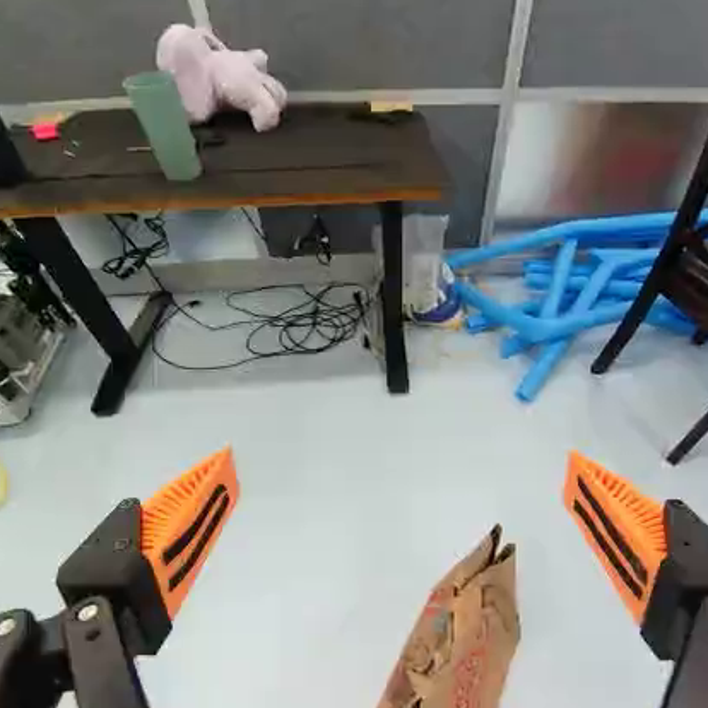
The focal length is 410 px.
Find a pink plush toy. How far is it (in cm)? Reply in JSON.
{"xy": [221, 77], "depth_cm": 96.4}
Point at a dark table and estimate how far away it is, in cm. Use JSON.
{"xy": [267, 178], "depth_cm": 83.1}
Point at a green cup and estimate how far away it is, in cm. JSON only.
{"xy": [163, 123], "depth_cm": 72.6}
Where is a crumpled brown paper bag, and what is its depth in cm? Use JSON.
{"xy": [457, 669], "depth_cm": 59.0}
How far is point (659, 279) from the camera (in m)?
1.052
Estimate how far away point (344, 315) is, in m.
1.530
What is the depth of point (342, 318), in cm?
151.6
